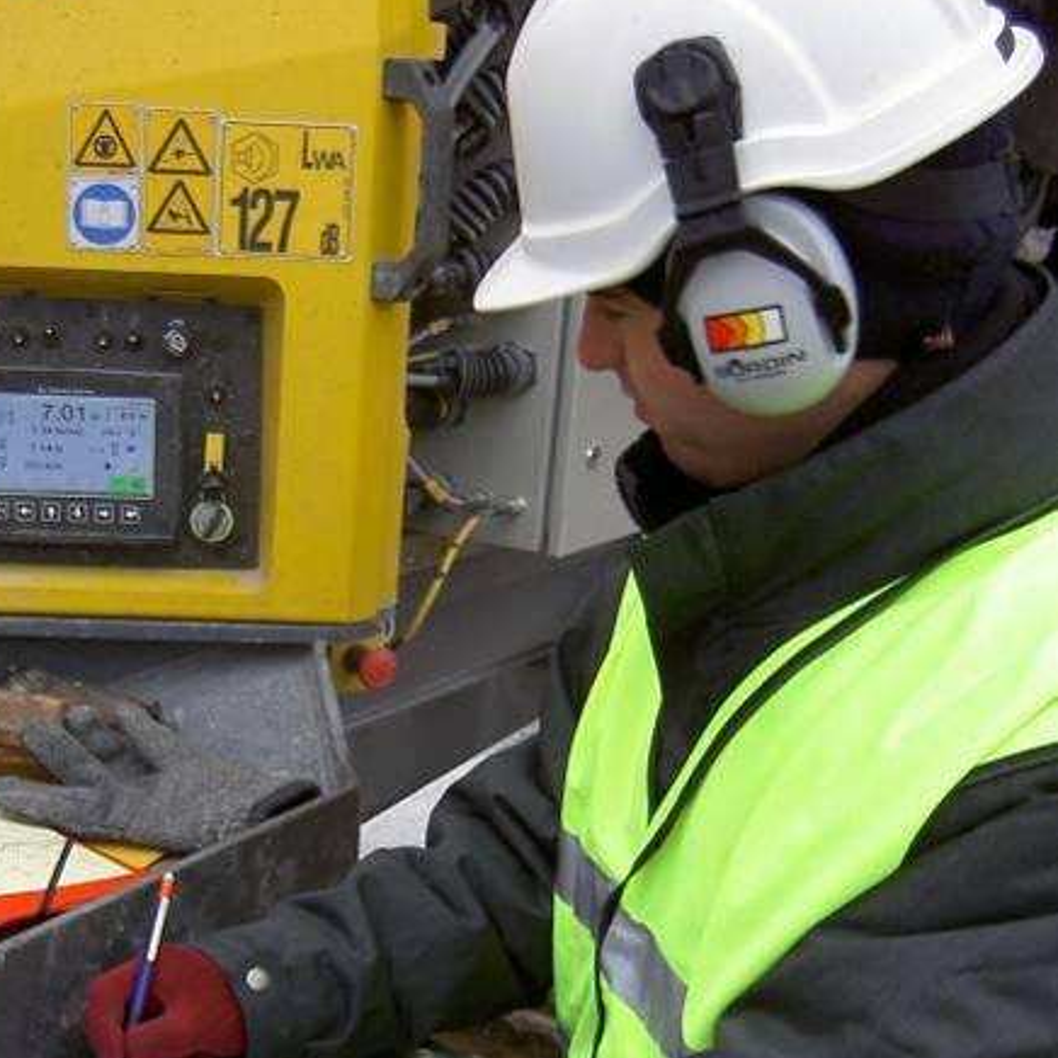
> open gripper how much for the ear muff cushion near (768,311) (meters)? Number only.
0.087
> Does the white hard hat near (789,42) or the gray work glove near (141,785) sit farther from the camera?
gray work glove
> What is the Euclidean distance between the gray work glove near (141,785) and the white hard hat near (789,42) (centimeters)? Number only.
74.1
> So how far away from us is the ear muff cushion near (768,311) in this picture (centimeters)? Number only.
141.6
